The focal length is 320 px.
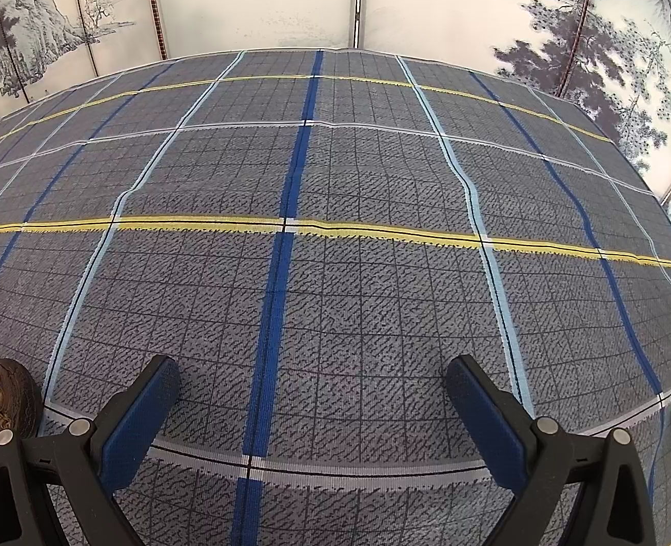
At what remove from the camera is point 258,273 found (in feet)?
0.44

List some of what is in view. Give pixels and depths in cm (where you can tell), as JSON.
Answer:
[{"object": "dark wrinkled fruit", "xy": [9, 400]}, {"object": "grey plaid cloth", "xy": [316, 278], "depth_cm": 13.5}]

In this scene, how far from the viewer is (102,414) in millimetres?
65

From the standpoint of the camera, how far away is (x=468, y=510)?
0.08m

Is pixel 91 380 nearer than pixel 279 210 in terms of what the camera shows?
Yes

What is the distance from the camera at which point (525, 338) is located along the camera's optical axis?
12.3 centimetres

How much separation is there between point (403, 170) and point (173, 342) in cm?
15.8

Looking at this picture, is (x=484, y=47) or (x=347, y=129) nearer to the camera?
(x=347, y=129)

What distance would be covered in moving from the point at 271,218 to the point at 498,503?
0.16 meters

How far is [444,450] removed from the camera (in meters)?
0.10

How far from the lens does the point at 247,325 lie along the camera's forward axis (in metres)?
0.12

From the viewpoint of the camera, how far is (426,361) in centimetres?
11.6

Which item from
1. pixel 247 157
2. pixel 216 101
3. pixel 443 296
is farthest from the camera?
pixel 216 101

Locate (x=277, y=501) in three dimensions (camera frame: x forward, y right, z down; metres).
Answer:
(0.083, -0.018, 0.075)

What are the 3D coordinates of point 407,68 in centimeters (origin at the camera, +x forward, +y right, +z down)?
(31.5, 9.0, -24.3)

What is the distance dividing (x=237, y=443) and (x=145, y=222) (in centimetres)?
12.6

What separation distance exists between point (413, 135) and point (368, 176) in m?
0.07

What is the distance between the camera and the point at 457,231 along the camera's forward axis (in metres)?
0.16
